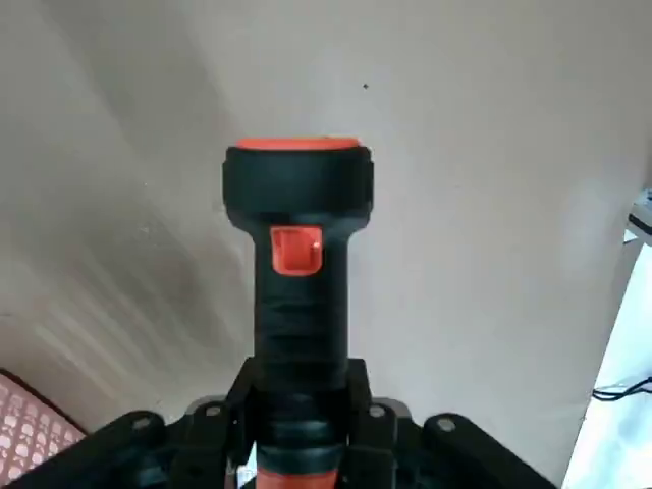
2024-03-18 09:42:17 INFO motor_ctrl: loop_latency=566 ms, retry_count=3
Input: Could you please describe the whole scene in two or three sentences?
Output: A black device with an orange-red top edge and an orange-red button stands between the black arms of a gripper. Behind it is a smooth greyish-beige surface with some soft shadows and streaks of light. A pink patterned item shows at the lower left, and a bright white area with dark cables is at the right edge.
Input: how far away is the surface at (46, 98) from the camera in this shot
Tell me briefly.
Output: Maybe 26.9 centimeters.
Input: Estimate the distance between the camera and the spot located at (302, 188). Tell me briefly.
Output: I'd say 10.7 centimeters.
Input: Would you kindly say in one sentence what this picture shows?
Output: A black and orange handheld device, which looks like a flashlight or similar tool, is held upright between the dark jaws of a gripper in front of a plain greyish-beige surface.
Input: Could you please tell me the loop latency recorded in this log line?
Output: It is 566 ms.
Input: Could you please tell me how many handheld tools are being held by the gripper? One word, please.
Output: One
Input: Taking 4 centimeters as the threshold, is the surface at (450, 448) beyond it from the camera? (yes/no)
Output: yes
